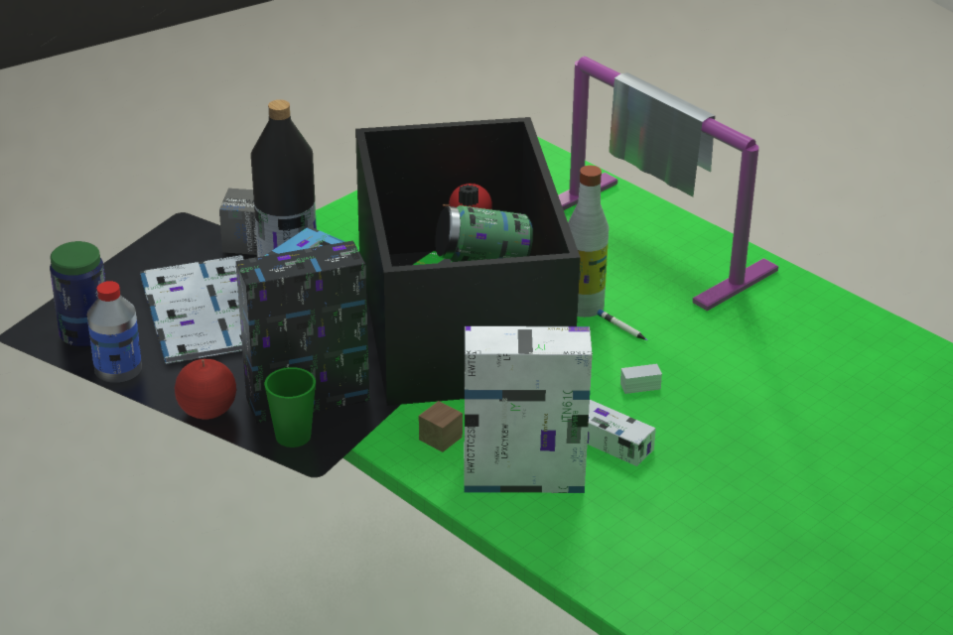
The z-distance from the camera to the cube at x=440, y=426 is 2.48 m.
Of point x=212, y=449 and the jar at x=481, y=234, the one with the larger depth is point x=212, y=449.
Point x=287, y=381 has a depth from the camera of 2.50 m.
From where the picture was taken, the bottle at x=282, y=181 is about 2.64 m away.
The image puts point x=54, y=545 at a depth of 3.67 m.
